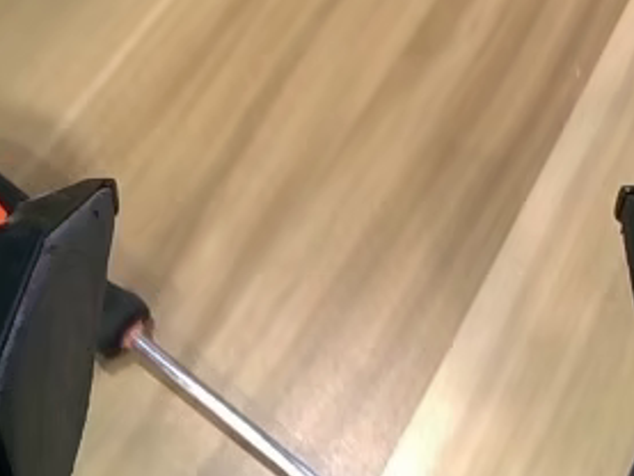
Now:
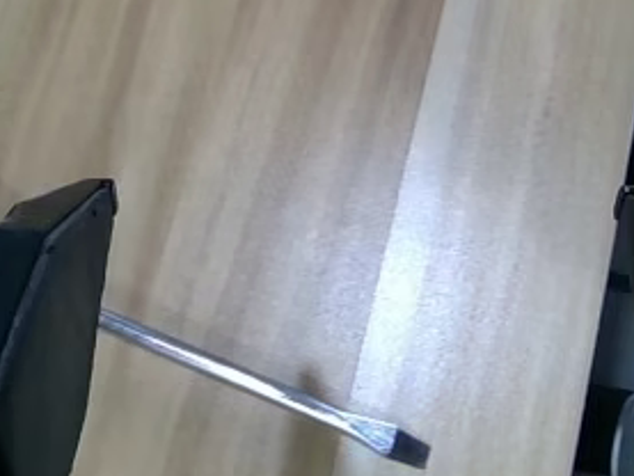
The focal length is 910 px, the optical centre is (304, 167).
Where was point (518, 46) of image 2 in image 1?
[597, 230]
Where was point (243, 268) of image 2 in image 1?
[298, 353]
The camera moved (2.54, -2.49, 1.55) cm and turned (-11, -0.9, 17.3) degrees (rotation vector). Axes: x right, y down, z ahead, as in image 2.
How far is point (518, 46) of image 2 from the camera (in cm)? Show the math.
In image 1: (597, 230)
Lens distortion: small
Corrected for the turn = (597, 230) rotated by (11, 0.9, -17.3) degrees = (596, -37)
Disparity in y = -37 - 46 = -83 px
Pixels from centre = -37 - 167 = -204 px
Depth = (focal length · move down - pixels from centre · move ahead) / disparity = (910 · (-2.49) - (-204) · 1.55) / (-83) = (-2265.9 - (-316.2)) / (-83) = -1949.7 / (-83) = 23.5 cm
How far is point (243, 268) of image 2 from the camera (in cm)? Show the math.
In image 1: (298, 353)
Lens distortion: small
Corrected for the turn = (298, 353) rotated by (11, 0.9, -17.3) degrees = (341, 170)
Disparity in x = 341 - 243 = 98 px
Pixels from centre = 341 - 304 = 37 px
Depth = (focal length · move right - pixels from centre · move ahead) / disparity = (910 · 2.54 - 37 · 1.55) / 98 = (2311.4 - 57.35) / 98 = 2254.05 / 98 = 23.0 cm
